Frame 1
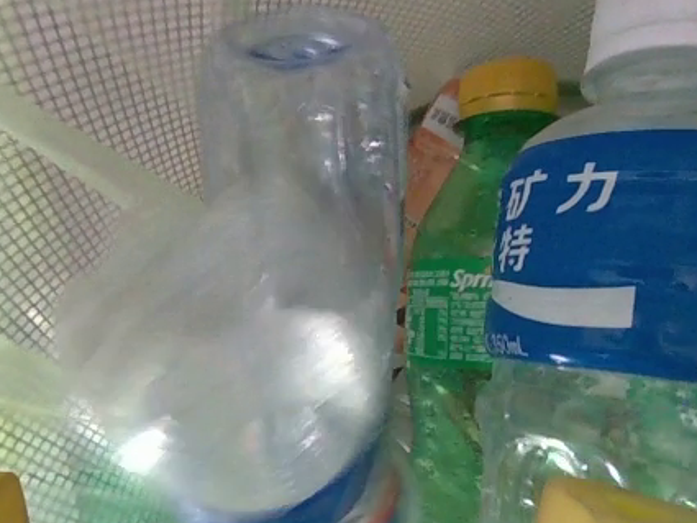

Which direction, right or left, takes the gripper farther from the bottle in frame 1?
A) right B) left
B
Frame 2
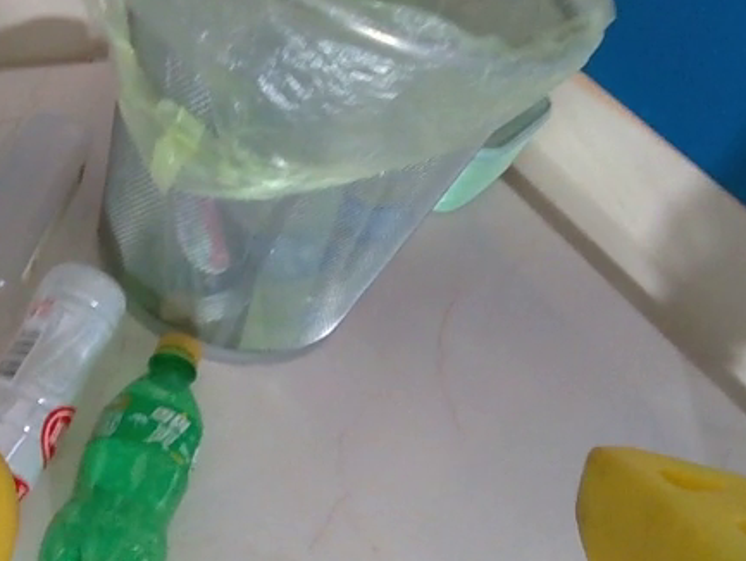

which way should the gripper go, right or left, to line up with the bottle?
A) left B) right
A
